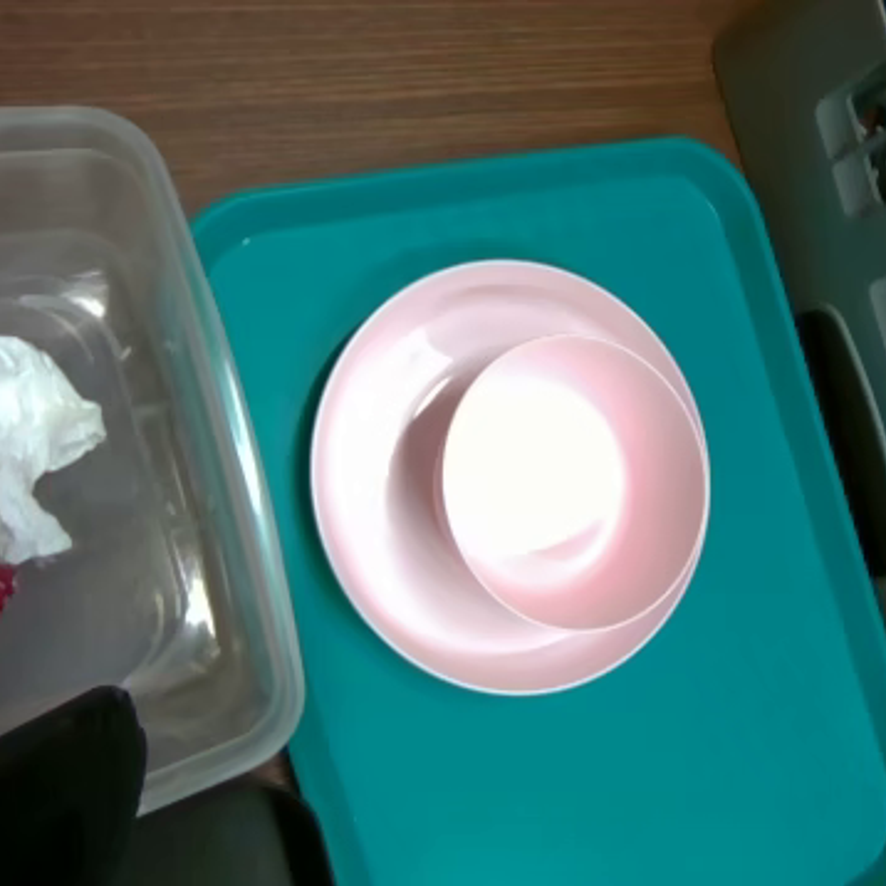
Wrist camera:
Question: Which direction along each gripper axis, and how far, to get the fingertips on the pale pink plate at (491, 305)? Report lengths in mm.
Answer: Left 17 millimetres, then down 29 millimetres, then forward 280 millimetres

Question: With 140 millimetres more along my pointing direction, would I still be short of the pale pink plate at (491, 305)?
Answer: Yes

